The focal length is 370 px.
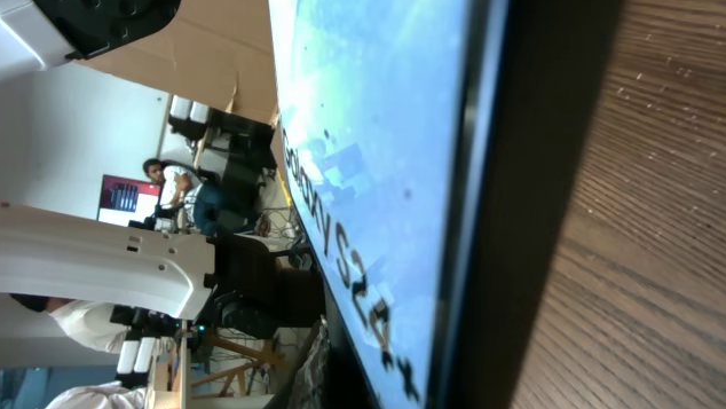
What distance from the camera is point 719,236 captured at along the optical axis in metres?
0.171

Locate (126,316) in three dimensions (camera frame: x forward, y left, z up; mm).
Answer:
(1733, 1120, -531)

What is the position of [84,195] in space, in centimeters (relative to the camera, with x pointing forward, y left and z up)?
(371.8, 284.4, 9.3)

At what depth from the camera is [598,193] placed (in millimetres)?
220

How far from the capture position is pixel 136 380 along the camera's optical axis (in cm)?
176.3

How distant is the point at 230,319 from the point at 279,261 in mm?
89

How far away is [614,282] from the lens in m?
0.204

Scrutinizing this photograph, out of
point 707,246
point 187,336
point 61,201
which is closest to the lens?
point 707,246

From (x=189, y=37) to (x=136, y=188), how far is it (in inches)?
99.10

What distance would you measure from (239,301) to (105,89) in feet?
14.136

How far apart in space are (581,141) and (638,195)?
49mm

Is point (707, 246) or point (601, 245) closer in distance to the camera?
point (707, 246)

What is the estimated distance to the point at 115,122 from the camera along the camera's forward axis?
3740 mm

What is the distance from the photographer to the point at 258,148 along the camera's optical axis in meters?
4.149

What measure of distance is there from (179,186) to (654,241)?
3799mm

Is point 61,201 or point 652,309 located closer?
point 652,309

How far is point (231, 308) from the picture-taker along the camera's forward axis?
1.104 ft

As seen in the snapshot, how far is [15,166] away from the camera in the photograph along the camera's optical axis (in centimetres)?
344.9

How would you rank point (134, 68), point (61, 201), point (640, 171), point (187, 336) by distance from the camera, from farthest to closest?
1. point (61, 201)
2. point (187, 336)
3. point (134, 68)
4. point (640, 171)

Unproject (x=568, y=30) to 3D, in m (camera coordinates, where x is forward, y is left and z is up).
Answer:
(0.254, -0.141, 0.120)

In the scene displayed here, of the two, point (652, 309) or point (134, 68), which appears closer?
point (652, 309)

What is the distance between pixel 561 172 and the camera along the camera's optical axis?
0.793 ft

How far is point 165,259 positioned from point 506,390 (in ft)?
0.942
